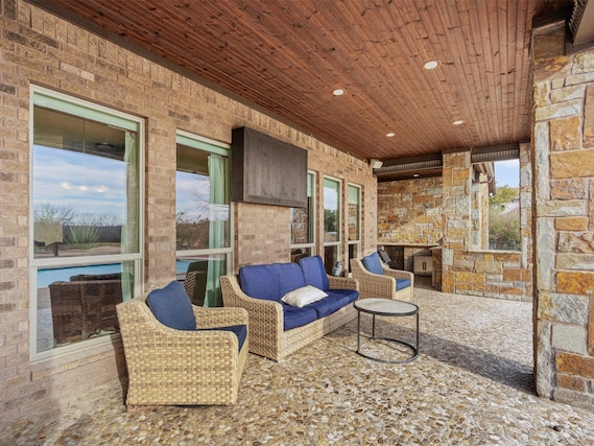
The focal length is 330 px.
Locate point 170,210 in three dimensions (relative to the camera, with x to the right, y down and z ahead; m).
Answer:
(-1.21, -0.12, 3.13)

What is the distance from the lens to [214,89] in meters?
3.61

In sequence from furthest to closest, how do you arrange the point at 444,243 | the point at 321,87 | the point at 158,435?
the point at 444,243 → the point at 321,87 → the point at 158,435

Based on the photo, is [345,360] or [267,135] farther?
[267,135]

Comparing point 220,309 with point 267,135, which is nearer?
point 220,309

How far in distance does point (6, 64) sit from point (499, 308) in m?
6.48

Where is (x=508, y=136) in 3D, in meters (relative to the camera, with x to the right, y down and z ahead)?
(3.67, -1.50, 5.75)

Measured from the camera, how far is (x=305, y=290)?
12.3 ft

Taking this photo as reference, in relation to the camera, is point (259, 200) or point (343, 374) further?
point (259, 200)

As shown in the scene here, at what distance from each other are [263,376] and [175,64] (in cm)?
299

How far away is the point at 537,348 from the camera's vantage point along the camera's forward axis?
2.52 m

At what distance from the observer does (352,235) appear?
695cm

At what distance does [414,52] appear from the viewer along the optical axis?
2995 mm

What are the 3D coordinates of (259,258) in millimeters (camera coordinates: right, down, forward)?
(-492, 463, 4274)

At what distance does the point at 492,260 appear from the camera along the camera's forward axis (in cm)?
614

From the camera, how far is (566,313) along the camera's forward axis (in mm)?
2406

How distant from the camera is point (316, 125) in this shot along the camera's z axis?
4993mm

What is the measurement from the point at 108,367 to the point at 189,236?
4.48 feet

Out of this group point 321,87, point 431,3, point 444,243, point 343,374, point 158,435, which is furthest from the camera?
point 444,243

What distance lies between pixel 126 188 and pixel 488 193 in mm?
10938

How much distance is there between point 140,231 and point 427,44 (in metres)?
3.02

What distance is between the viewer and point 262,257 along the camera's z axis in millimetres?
4330

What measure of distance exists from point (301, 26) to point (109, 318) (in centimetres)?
289
